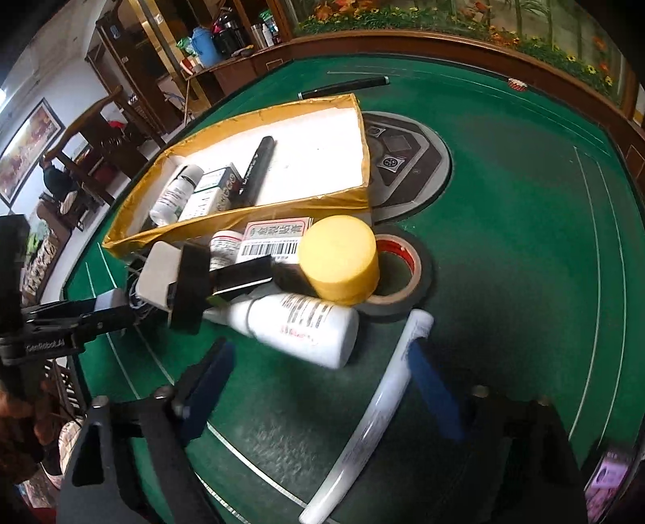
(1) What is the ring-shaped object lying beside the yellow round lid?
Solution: It is a roll of tape.
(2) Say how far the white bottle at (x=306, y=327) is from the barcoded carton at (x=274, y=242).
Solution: 5.6 centimeters
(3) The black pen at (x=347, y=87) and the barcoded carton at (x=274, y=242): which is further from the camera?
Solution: the black pen
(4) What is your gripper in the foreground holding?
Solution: Nothing
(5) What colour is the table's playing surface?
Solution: The table's surface is green.
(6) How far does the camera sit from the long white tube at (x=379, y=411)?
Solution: 10.9 centimeters
